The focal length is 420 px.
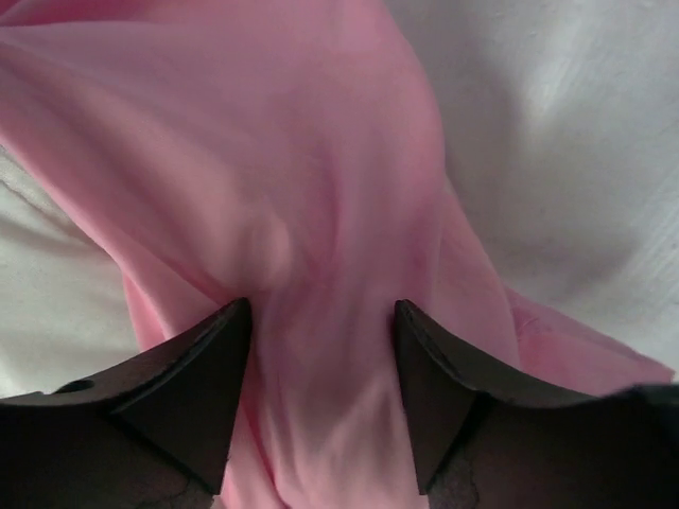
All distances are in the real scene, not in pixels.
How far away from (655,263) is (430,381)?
20.5 centimetres

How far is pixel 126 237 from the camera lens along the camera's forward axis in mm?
129

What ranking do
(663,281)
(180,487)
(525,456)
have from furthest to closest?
(663,281) > (180,487) > (525,456)

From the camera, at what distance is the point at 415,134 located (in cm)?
15.1

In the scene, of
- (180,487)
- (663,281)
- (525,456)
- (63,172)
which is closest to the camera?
(525,456)

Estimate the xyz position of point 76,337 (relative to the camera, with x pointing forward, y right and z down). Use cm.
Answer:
(16.0, -10.1, 3.1)

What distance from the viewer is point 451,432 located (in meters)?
0.075

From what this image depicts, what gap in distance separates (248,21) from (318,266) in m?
0.093

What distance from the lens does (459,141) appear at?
0.258m

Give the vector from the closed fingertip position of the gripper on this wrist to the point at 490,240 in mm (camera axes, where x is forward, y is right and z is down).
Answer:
(120, 105, -28)

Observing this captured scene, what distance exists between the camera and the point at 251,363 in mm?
137

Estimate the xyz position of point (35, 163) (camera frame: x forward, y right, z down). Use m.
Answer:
(0.123, -0.090, -0.028)

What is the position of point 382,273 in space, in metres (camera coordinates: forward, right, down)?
(0.145, 0.016, 0.005)

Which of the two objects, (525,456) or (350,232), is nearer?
(525,456)

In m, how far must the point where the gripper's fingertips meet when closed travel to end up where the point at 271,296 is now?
0.020

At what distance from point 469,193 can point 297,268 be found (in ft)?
0.545

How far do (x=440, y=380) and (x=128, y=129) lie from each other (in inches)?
4.63

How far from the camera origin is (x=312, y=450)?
13.4 centimetres

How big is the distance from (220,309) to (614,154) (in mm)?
216

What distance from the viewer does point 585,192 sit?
0.231m

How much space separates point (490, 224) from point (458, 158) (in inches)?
1.84

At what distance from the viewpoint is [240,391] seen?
0.134 metres

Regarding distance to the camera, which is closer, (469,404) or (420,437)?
(469,404)

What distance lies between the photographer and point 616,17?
198mm

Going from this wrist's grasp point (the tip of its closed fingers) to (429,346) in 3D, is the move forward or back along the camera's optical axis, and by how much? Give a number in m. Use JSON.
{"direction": "back", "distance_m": 0.052}

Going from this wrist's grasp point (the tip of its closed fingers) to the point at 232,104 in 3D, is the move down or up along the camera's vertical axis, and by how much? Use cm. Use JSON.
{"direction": "up", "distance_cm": 6.9}

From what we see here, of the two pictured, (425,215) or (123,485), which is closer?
(123,485)
